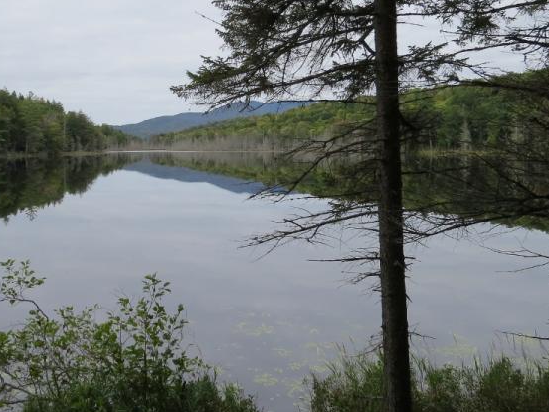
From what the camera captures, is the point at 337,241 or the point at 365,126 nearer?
the point at 365,126

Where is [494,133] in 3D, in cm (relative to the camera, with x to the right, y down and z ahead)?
(169, -59, 418)

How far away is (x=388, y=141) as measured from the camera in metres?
5.57

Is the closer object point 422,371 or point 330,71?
point 330,71

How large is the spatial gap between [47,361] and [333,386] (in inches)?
165

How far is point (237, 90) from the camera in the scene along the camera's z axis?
582 cm

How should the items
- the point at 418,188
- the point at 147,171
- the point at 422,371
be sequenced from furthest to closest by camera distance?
the point at 147,171, the point at 422,371, the point at 418,188

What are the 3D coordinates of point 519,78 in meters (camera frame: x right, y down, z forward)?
(1.86, -1.01, 4.10)

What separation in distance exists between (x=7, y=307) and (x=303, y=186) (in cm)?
949

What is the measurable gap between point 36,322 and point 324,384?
4279mm

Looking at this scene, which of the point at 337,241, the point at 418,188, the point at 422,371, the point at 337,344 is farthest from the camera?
the point at 337,241

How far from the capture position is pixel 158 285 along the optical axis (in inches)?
552

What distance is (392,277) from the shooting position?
568 cm

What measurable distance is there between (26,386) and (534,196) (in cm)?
640

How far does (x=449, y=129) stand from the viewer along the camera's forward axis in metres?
5.65

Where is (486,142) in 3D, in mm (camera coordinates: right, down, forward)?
(1593, -505, 4082)

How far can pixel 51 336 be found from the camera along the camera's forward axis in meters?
6.39

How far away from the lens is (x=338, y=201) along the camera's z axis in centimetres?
597

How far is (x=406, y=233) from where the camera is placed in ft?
15.8

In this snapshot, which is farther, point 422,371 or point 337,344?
point 337,344

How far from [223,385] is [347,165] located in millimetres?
4366

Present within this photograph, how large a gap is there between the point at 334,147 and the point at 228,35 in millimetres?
1854

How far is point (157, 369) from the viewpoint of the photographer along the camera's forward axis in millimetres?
5856
